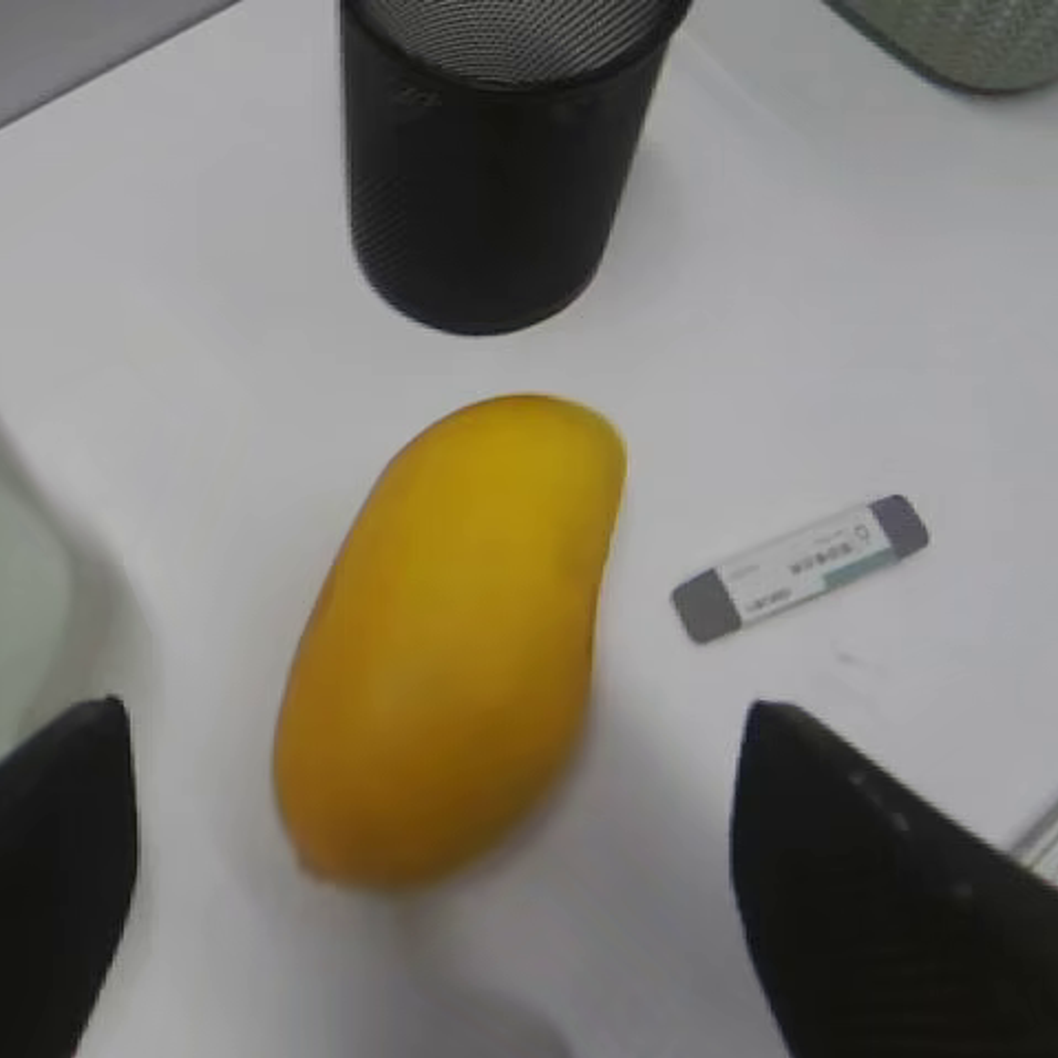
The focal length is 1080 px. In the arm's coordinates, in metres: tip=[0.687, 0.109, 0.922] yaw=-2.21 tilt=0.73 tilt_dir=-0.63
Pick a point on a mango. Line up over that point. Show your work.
Mango: pixel (451, 632)
Going straight down, the gripper lands at: (420, 838)
Offset right in the image ≈ 0.006 m
Offset up in the image ≈ 0.041 m
Image right, in the arm's axes = (cos(yaw), sin(yaw)) = (cos(-2.21), sin(-2.21)) = (-0.597, -0.803)
Image up, in the arm's axes = (-sin(yaw), cos(yaw)) = (0.803, -0.597)
Move = offset right * image right + offset up * image up = 0.006 * (-0.597, -0.803) + 0.041 * (0.803, -0.597) = (0.029, -0.029) m
Goal = tip + move = (0.687, 0.109) + (0.029, -0.029) = (0.716, 0.080) m
Length of the move = sqrt(0.029^2 + (-0.029)^2) = 0.041 m
Already lined up (within 0.02 m)? 0.041 >= 0.02, so no
